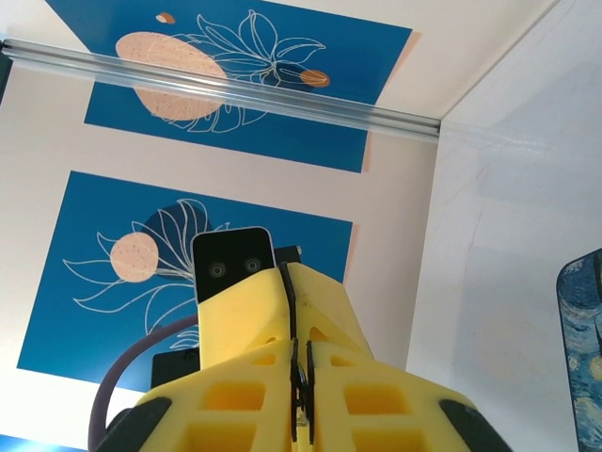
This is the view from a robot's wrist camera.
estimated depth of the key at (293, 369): 7.9 cm
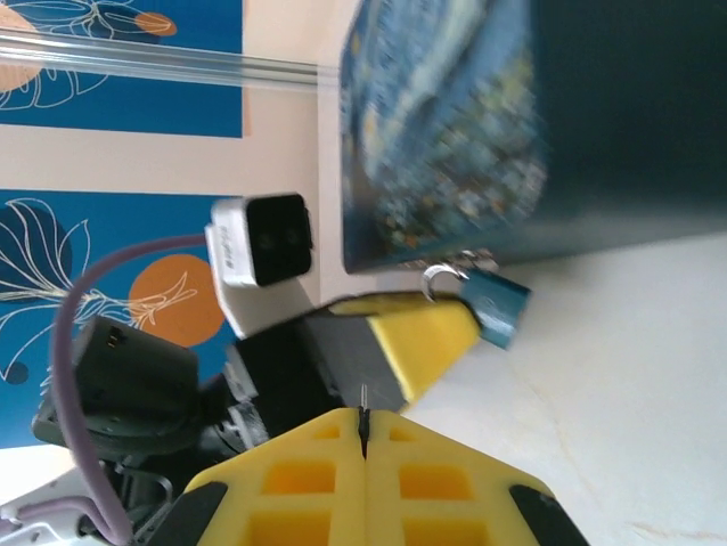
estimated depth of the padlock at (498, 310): 16.5 cm
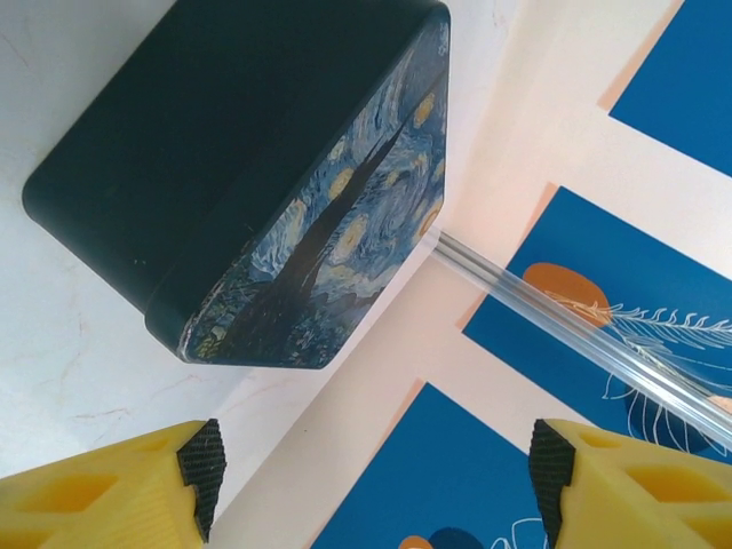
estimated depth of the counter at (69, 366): 19.5 cm
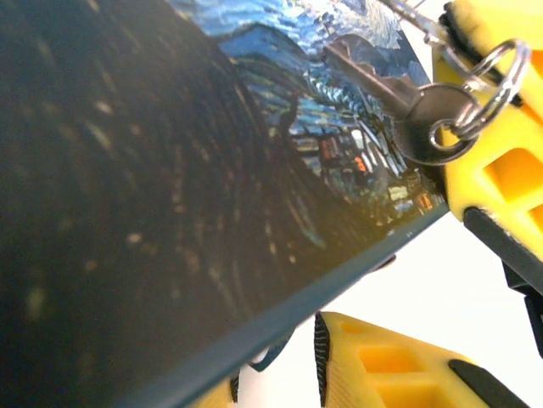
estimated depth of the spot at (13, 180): 3.2 cm
